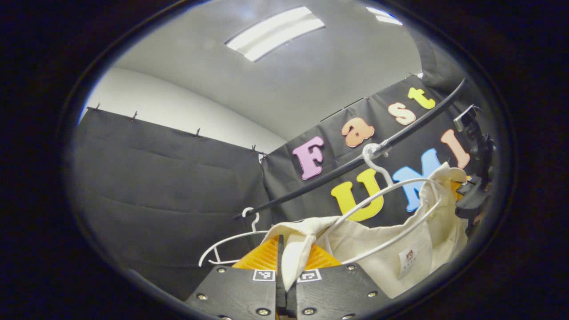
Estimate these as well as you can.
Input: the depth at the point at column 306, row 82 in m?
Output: 2.04 m
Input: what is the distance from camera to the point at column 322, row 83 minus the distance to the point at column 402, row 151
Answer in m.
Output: 1.41 m
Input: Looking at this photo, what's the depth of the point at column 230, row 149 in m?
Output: 1.28 m
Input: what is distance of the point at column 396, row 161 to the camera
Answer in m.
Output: 0.65 m
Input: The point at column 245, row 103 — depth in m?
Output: 2.45 m
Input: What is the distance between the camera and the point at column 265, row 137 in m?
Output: 2.64 m
